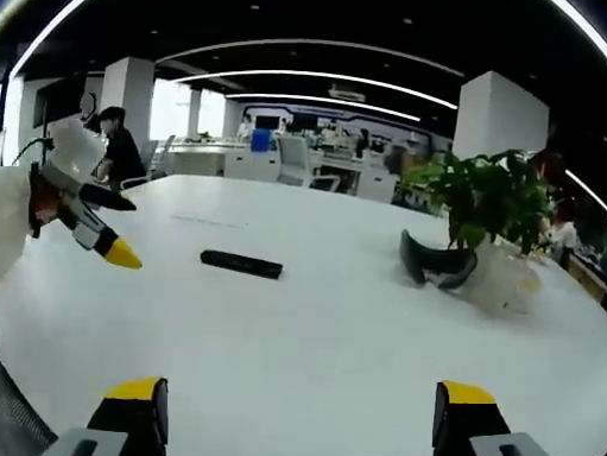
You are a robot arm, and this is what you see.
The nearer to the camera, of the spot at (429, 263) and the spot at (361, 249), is the spot at (429, 263).
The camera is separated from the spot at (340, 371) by 243 mm.
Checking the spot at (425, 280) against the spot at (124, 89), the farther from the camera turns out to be the spot at (124, 89).
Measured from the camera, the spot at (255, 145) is 3208 mm away.
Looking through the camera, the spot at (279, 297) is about 361 mm away.
